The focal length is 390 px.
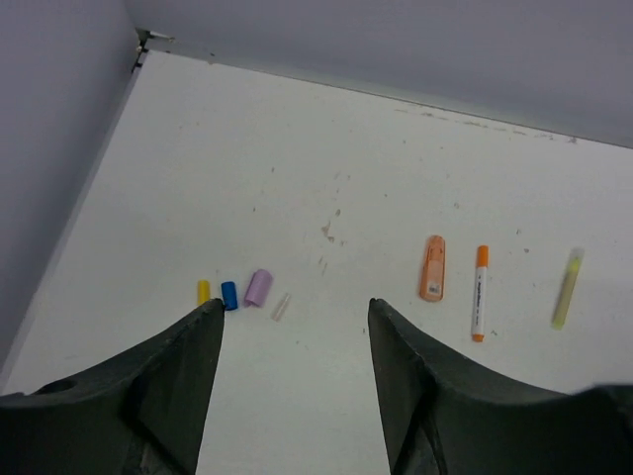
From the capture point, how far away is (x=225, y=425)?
0.394 meters

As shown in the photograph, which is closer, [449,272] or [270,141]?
[449,272]

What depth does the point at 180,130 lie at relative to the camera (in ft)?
1.691

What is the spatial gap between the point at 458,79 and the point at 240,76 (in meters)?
0.321

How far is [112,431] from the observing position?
63mm

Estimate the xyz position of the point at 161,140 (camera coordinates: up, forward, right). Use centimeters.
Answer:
(13.3, 50.7, -21.3)

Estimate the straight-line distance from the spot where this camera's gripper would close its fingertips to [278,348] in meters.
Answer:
0.298

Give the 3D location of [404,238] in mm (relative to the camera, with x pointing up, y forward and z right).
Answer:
(2, 494, 104)

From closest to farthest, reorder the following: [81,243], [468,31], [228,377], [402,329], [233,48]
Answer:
[402,329]
[228,377]
[81,243]
[468,31]
[233,48]

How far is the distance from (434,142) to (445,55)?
0.389ft

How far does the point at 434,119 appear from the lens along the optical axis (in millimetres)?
571

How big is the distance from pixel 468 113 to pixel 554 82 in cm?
12.1

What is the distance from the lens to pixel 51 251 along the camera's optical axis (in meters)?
0.458

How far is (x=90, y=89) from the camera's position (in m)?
0.504

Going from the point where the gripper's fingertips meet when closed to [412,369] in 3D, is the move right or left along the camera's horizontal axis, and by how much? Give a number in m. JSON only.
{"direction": "right", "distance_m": 0.029}

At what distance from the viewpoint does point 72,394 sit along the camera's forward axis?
2.51 inches

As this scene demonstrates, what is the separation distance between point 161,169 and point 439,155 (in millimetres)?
378

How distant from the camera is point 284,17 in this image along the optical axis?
0.523m

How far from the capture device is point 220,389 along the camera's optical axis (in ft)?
1.331

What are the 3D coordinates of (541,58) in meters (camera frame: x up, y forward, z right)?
(0.246, 0.518, 0.297)

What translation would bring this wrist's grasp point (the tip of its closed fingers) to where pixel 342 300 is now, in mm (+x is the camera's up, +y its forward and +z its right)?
(-46, 307, 32)

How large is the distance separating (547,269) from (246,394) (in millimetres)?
406

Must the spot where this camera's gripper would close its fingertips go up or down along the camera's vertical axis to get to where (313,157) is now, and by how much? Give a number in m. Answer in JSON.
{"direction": "up", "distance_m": 0.136}

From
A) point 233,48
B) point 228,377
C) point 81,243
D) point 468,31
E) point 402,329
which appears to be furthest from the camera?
point 233,48

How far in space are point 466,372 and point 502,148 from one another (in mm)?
563

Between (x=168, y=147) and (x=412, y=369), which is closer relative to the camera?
(x=412, y=369)

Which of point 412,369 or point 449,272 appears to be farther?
point 449,272
